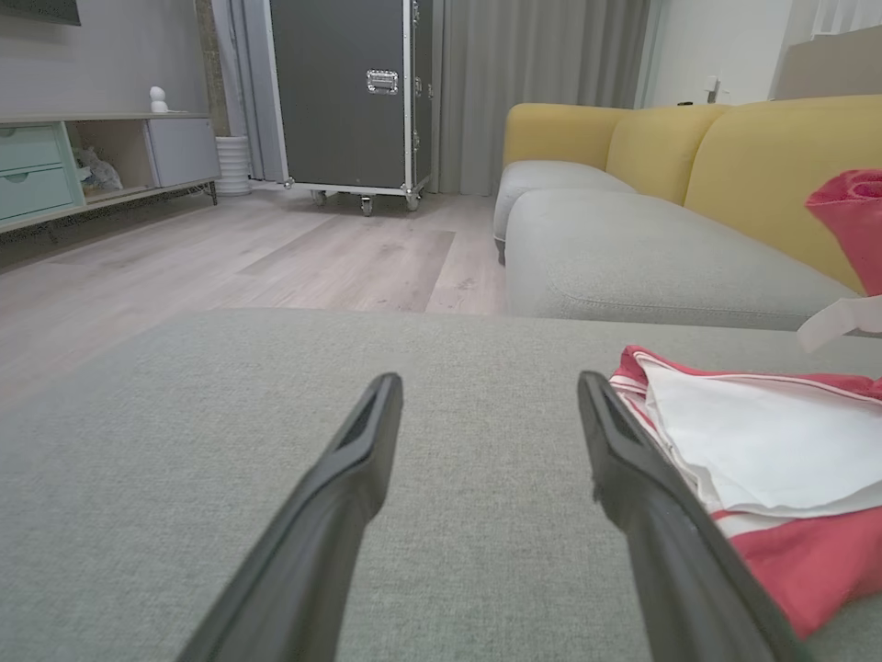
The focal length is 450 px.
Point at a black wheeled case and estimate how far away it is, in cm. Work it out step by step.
Location: (349, 92)
Edges: (279, 108), (417, 108)
Span in pixels = 417 - 279 = 138 px
Real span ≈ 73.0 cm
Depth = focal length * real span / span in pixels = 450 * 73.0 / 138 = 238.0 cm
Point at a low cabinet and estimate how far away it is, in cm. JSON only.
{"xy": [19, 165], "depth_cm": 147.1}
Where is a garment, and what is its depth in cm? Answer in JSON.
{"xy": [799, 441], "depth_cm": 24.8}
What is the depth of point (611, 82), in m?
3.223
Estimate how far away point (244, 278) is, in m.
1.573
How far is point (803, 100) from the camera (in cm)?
108.8
